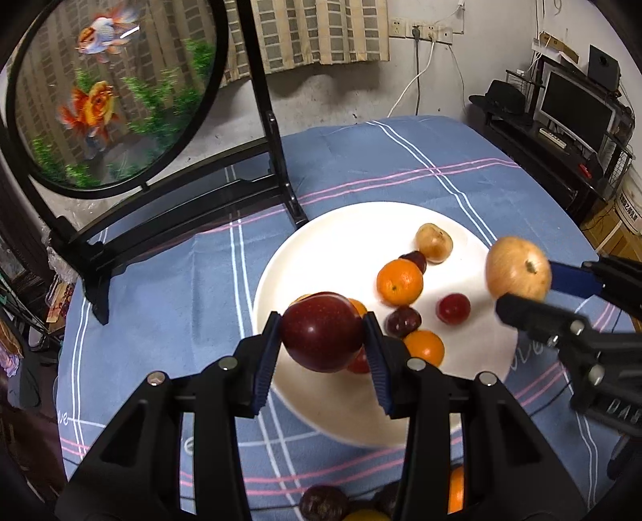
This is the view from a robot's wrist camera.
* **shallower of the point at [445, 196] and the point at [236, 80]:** The point at [445, 196]
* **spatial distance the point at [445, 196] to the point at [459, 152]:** 14.5 cm
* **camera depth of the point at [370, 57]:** 61.5 cm
